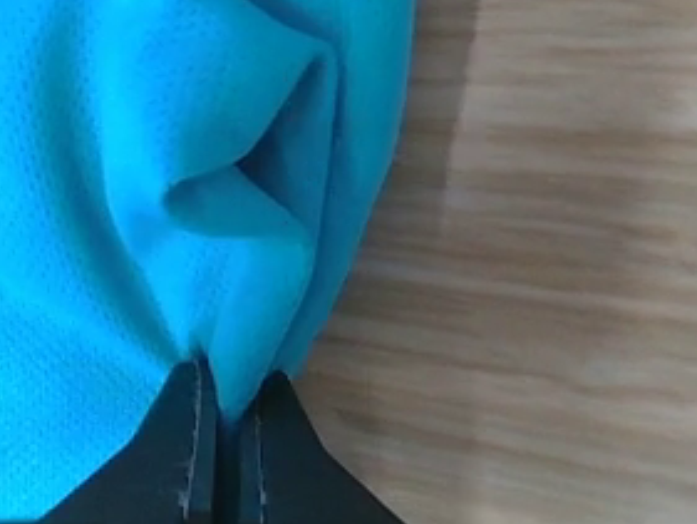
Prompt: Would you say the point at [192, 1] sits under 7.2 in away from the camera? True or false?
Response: true

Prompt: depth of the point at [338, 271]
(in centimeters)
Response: about 13.7 cm

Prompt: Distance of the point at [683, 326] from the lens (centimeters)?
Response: about 12.5 cm

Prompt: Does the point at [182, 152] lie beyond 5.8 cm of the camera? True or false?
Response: true

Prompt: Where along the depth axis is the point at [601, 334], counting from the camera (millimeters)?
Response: about 130 mm

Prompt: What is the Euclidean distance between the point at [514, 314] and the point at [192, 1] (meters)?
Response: about 0.059 m

